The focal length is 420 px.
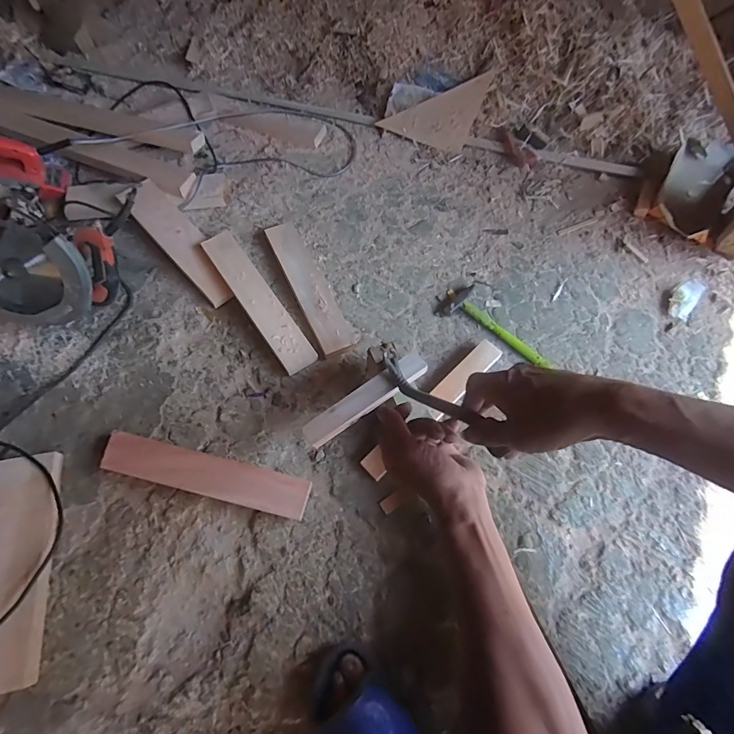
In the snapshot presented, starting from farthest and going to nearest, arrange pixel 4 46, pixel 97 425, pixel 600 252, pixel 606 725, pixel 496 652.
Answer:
pixel 4 46 > pixel 600 252 > pixel 97 425 > pixel 606 725 > pixel 496 652

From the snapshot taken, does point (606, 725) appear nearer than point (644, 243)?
Yes

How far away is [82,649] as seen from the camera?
60.8 centimetres

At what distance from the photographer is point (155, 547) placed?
0.67 m

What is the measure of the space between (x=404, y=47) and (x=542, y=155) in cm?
44.3

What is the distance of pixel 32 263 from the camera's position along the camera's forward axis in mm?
720

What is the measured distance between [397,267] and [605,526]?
24.51 inches

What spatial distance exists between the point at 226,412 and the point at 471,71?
39.77 inches

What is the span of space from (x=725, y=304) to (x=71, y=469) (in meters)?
1.29

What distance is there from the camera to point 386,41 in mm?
1054

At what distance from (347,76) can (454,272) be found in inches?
25.51

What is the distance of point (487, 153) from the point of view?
101.6 centimetres

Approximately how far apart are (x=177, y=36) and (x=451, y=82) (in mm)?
788

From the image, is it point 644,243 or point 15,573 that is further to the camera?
point 644,243

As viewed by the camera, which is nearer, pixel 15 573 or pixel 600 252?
pixel 15 573

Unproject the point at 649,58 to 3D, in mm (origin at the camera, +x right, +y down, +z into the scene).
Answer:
(671, -733, 997)

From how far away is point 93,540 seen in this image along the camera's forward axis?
0.68m

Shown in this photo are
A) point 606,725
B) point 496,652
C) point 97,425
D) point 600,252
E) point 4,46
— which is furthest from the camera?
point 4,46

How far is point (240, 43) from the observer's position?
45.95 inches

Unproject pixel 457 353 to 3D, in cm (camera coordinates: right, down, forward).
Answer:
(17.8, -2.8, 82.9)

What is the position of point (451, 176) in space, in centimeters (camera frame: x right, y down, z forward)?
(20.1, -45.4, 100.1)

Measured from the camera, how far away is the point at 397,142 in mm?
1041

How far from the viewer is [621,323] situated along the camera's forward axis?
2.799ft
